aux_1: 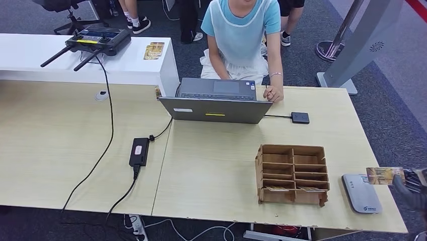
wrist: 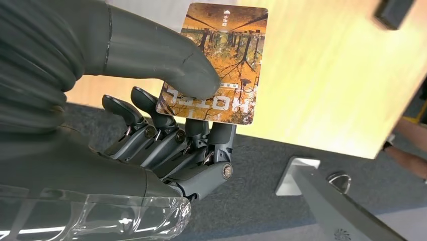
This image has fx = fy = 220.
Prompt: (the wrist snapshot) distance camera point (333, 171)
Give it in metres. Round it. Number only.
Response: 1.7

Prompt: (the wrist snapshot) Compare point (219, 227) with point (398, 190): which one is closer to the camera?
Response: point (219, 227)

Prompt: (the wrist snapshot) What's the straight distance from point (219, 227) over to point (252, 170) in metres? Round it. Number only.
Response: 0.5

